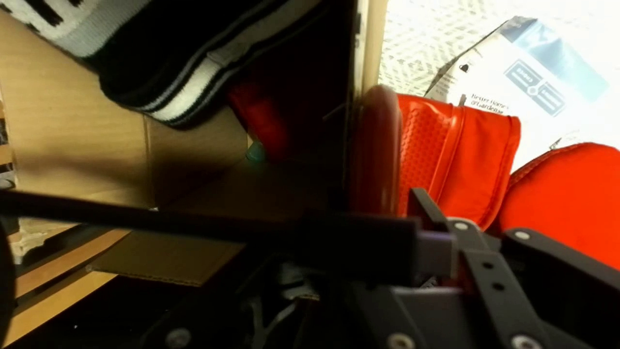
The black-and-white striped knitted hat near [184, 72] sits 230 mm from the camera.
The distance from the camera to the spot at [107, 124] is 254 mm.
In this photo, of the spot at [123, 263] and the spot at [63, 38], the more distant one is the spot at [123, 263].
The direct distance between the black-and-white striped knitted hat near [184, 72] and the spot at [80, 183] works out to 105 mm.
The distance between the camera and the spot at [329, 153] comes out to 393 mm.
